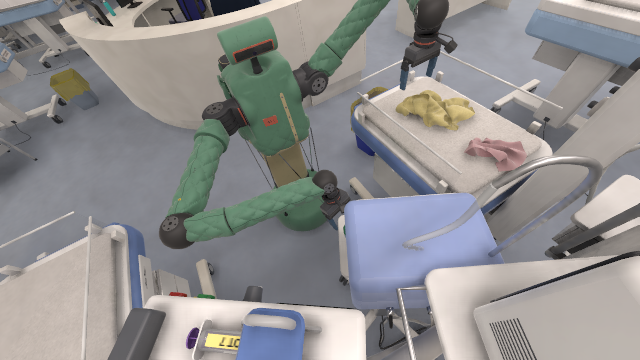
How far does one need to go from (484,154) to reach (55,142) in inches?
189.96

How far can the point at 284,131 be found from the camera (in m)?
1.194

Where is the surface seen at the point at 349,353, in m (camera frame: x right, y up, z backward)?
(0.033, -0.192, -0.261)

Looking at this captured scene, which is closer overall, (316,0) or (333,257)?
(333,257)

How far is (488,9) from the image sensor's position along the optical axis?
3.701 m

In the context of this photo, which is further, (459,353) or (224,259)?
(224,259)

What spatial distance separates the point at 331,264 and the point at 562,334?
1.635 meters

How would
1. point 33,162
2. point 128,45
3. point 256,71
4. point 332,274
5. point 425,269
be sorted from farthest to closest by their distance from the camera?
point 33,162, point 128,45, point 332,274, point 256,71, point 425,269

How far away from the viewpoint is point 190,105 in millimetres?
2525

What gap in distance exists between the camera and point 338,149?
2.430 meters

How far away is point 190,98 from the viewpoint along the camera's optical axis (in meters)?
2.446

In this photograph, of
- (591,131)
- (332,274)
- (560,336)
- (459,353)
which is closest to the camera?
(560,336)

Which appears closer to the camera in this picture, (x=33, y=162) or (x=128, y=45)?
(x=128, y=45)

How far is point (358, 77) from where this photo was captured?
2.942 meters

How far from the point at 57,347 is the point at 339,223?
114.1 centimetres

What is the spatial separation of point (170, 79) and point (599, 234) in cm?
303.6

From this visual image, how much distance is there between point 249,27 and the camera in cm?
85.2

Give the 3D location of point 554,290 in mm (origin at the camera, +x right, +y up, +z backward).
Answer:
(224, -106, -226)

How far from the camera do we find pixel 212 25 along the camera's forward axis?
1946 millimetres

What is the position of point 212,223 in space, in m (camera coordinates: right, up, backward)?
(-0.332, -0.134, -0.728)

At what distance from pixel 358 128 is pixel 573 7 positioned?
1661mm

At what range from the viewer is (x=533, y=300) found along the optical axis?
0.252 metres

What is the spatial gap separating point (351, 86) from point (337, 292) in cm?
239.4
